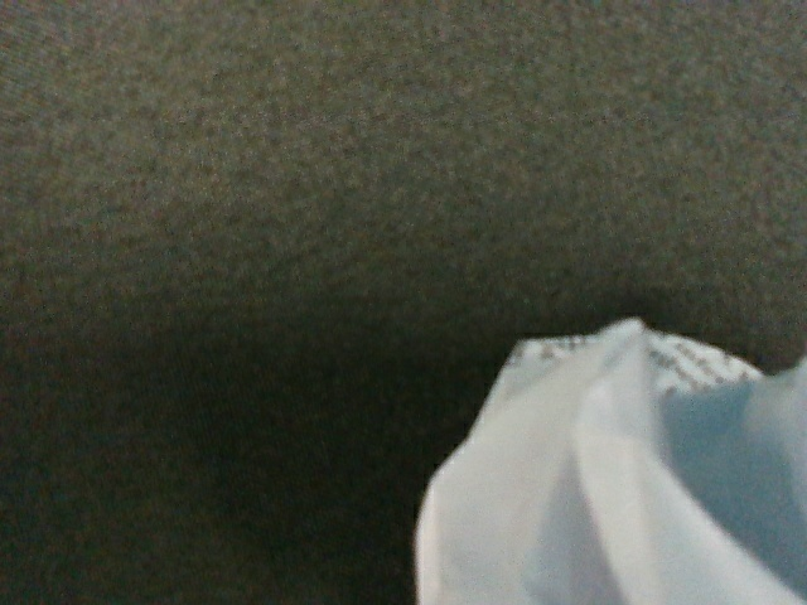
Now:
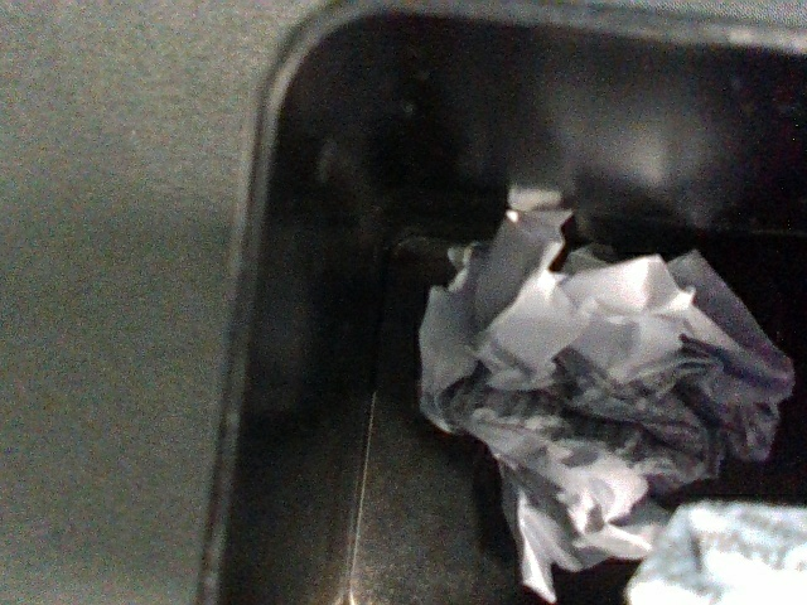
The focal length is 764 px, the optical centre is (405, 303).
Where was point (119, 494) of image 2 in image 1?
out of view
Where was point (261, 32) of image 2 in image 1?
out of view
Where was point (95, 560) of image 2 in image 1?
out of view
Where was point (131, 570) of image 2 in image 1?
out of view
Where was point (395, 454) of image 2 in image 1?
out of view
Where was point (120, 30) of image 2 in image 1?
out of view
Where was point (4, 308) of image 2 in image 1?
out of view
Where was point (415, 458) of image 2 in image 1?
out of view
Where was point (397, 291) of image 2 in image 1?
out of view
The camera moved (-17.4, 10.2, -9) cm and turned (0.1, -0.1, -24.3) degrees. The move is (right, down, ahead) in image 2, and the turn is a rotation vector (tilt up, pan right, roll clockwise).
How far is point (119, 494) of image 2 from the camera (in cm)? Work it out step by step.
In image 1: out of view, so can't triangulate
Depth ≈ 18.1 cm
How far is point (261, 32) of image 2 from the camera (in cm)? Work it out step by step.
In image 1: out of view, so can't triangulate
Depth ≈ 18.0 cm
